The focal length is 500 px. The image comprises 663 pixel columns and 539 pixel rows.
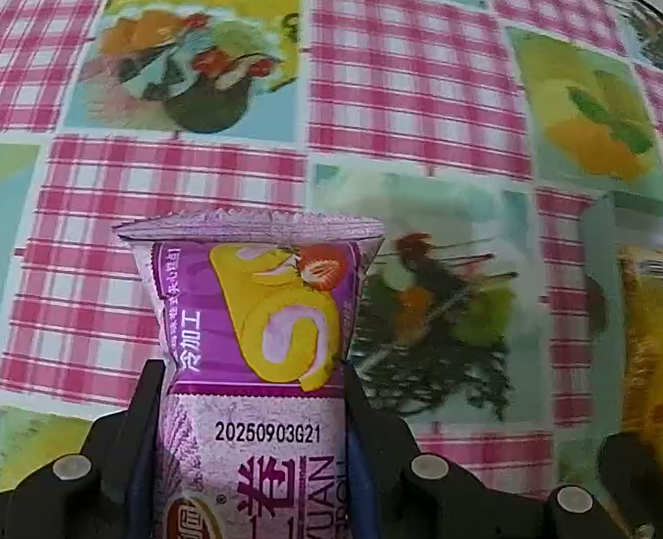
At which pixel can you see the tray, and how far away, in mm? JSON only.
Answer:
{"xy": [643, 210], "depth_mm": 238}

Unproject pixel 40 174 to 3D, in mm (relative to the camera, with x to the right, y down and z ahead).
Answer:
(-137, -45, 204)

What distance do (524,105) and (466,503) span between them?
0.820 ft

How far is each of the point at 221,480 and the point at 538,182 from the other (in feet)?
0.757

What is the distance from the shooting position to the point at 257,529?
8.2cm

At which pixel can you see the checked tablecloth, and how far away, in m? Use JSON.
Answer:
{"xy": [165, 194], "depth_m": 0.213}

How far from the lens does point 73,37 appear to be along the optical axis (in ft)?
0.751

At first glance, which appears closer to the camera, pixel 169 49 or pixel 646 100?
pixel 169 49

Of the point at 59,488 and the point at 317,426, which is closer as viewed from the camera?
the point at 59,488

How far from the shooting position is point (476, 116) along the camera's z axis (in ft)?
0.840

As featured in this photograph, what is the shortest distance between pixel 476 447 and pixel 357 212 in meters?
0.119

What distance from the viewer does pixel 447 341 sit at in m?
0.217

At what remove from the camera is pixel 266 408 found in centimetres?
8.9

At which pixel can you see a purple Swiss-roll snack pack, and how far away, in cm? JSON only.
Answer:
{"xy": [258, 340], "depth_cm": 9.3}

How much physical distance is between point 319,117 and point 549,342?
0.158 metres

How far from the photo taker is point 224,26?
245 millimetres

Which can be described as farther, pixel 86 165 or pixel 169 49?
pixel 169 49

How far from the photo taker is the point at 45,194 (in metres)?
0.202

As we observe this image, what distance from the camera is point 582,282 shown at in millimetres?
241

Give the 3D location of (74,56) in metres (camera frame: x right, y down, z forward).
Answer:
(-0.135, -0.116, 0.225)
